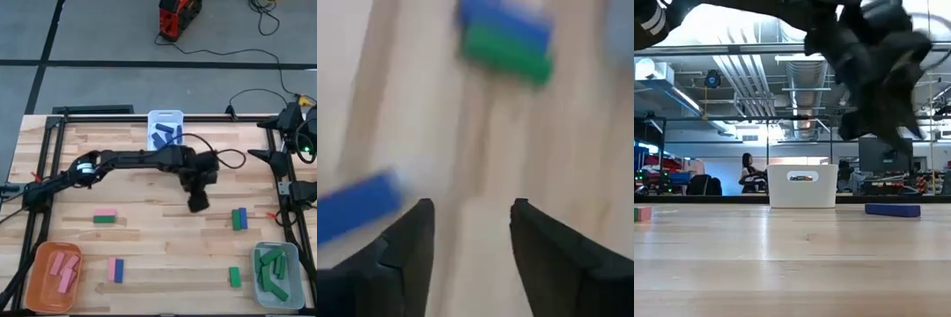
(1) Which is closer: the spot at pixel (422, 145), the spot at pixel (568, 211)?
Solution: spot at pixel (422, 145)
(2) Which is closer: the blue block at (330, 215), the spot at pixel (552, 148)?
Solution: blue block at (330, 215)
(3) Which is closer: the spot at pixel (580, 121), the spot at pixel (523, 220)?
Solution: spot at pixel (523, 220)
